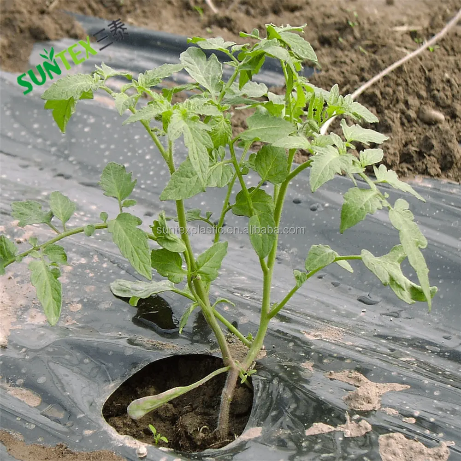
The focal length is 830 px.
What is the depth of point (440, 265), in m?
0.787
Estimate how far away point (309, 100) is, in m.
0.609
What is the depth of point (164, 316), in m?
0.742
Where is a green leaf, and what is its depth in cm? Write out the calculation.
Location: (411, 243)
Edges: (397, 198), (429, 308)
Apparent size = √((429 - 397)² + (308 - 198)²) = 115 px
Actual size ≈ 7.5 cm
Depth = focal length × actual size / apparent size = 830 × 7.5 / 115 = 54.1 cm
